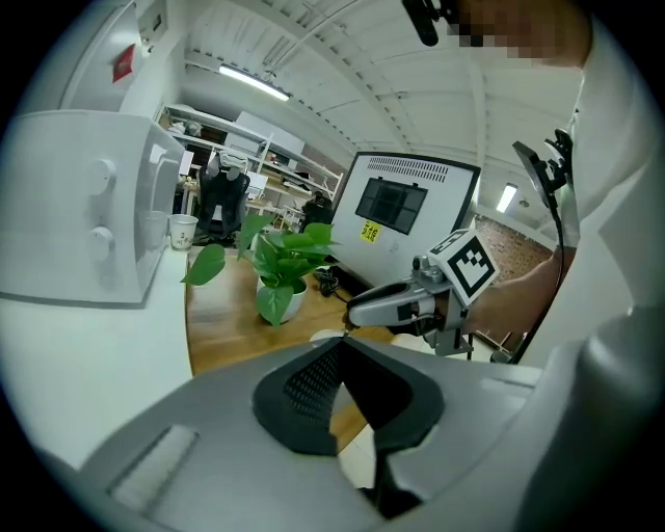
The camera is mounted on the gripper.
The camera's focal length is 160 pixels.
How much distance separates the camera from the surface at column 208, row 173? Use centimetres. 103.3 cm
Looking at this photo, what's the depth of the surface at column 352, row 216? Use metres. 0.525 m
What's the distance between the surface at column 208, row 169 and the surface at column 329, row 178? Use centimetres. 320.3 cm
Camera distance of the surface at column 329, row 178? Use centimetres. 372.2 cm
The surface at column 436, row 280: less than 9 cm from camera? no
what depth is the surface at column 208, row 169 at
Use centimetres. 100.7 cm
